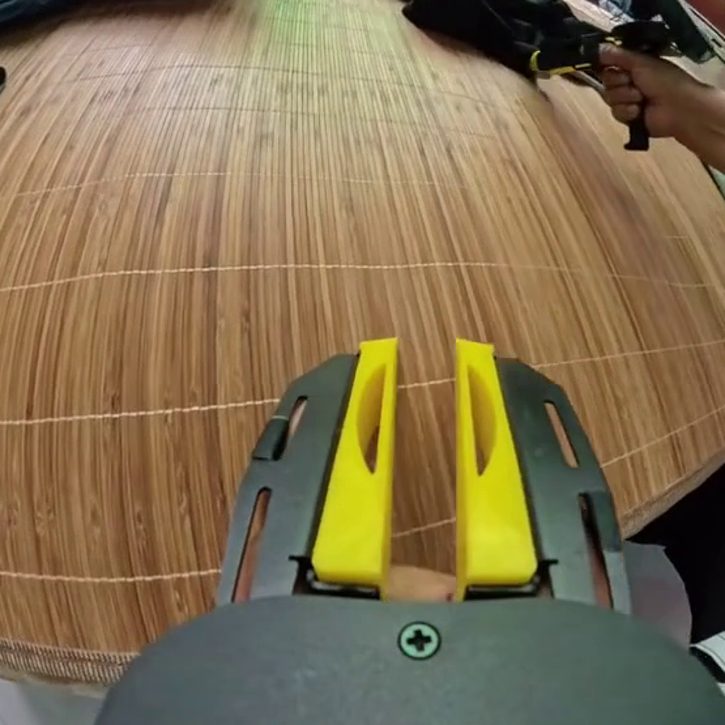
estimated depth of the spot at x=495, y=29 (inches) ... 13.6
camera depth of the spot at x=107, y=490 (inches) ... 5.6
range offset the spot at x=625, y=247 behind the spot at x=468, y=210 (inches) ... 1.9
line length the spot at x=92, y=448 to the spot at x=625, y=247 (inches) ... 17.4
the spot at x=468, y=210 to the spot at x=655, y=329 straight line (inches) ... 8.1
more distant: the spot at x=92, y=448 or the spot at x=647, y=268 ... spot at x=647, y=268
